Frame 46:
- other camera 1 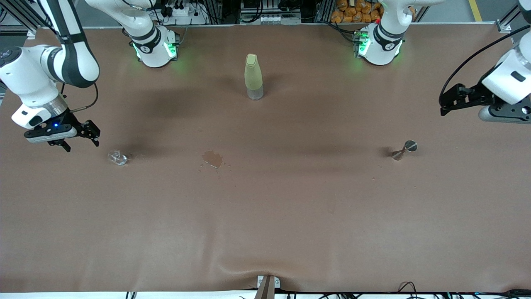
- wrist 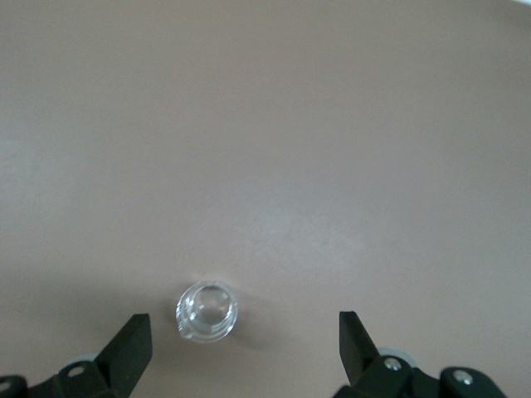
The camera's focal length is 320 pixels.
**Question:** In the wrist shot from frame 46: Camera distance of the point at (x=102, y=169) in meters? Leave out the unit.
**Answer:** 0.341

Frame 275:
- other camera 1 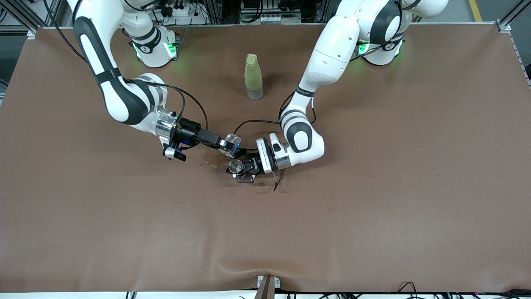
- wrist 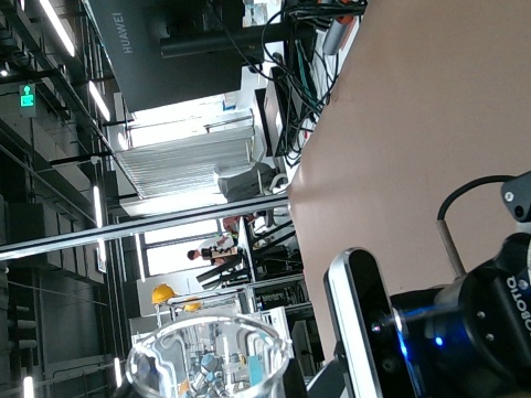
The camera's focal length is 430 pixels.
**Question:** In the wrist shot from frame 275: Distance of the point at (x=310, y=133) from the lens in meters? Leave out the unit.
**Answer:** 1.137

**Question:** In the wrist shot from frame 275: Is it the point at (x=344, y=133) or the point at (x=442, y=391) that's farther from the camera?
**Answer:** point at (x=344, y=133)

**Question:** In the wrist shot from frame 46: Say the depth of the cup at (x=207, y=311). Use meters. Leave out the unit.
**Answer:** 0.322

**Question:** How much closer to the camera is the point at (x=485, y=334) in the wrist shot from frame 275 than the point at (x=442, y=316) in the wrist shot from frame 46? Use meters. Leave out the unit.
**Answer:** 0.131

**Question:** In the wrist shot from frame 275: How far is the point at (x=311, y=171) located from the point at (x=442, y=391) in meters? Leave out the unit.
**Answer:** 0.913

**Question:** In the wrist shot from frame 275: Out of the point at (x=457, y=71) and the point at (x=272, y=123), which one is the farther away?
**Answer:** point at (x=272, y=123)

